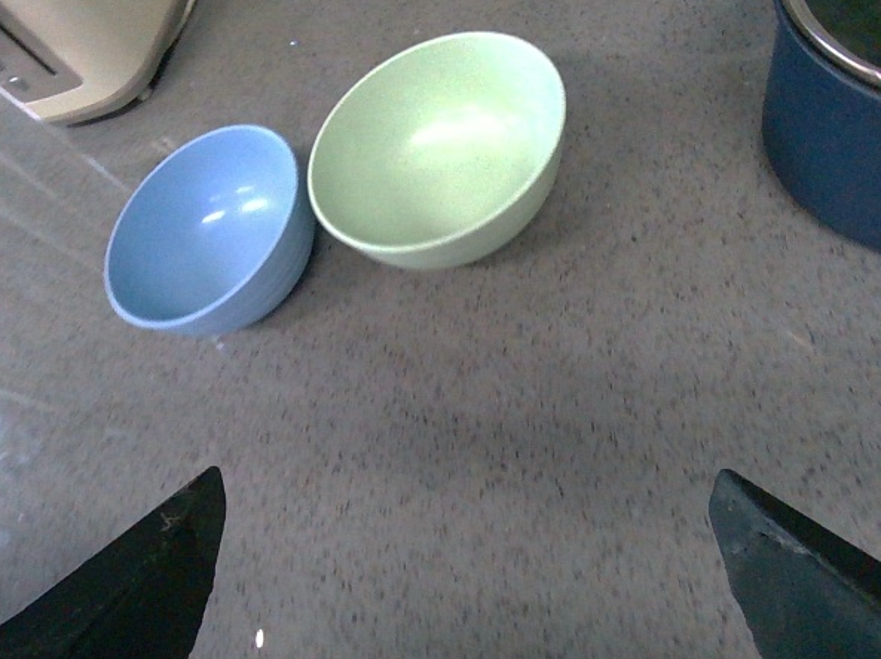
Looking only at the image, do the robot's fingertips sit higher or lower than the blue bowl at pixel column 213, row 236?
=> Lower
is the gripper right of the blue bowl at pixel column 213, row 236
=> Yes
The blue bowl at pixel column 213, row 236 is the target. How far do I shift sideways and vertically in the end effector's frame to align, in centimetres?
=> Left: 13.6 cm, down: 5.9 cm
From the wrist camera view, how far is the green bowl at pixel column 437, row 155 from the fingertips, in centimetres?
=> 28.2 cm
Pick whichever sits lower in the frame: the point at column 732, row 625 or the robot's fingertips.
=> The point at column 732, row 625
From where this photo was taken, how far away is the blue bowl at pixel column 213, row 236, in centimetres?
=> 38.8 cm
